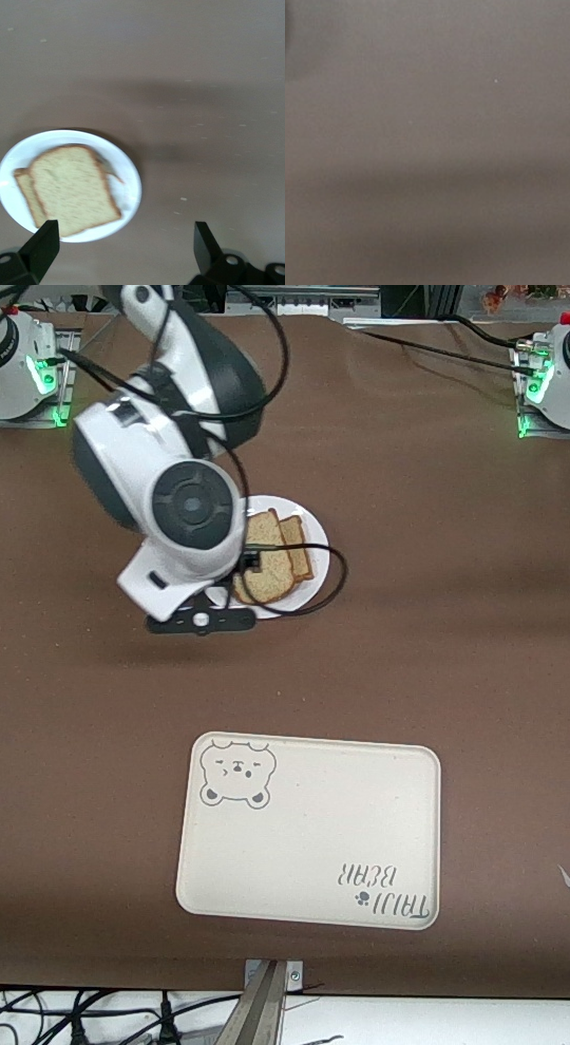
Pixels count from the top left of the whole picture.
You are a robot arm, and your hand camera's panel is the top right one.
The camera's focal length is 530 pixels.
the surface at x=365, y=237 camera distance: 60.1 cm.
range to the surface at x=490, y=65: 56.0 cm.
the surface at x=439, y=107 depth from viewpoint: 57.0 cm.
